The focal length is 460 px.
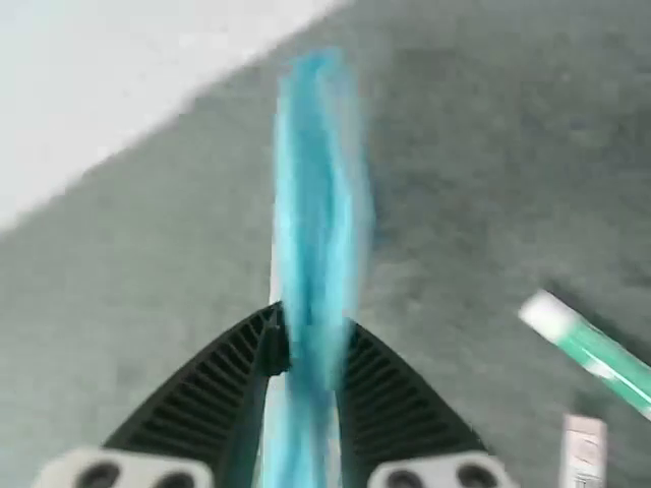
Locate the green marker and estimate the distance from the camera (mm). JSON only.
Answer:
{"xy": [590, 352], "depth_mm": 199}

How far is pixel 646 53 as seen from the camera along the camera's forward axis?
210mm

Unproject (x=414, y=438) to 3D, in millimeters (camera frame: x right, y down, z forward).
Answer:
(17, 36, 85)

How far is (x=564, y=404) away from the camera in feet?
0.692

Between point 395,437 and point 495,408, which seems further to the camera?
point 495,408

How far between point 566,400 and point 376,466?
0.170 meters

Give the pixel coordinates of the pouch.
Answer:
[316,244]

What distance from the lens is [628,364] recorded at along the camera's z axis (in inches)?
7.53

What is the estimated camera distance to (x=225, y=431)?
0.087 m

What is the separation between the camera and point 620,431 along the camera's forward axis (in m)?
0.200

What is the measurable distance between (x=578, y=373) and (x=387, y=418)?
0.159 metres

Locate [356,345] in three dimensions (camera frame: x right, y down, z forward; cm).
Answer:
(0.9, 2.7, 11.8)

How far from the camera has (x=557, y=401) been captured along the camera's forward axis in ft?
0.696

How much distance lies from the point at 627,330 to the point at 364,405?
0.164 meters

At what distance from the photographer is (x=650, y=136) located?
205 mm

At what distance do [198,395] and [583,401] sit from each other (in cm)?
18.7

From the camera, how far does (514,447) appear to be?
218mm
